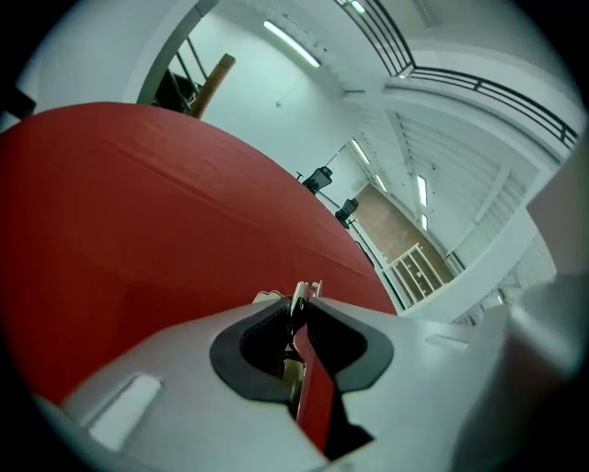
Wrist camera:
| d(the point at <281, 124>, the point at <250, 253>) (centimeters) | 337.2 |
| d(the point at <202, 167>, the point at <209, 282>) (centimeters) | 18.4 |
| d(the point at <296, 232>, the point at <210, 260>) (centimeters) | 16.6 |
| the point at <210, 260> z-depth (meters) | 0.107 |
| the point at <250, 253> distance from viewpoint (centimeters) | 14.7 |
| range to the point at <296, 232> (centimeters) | 25.4 |
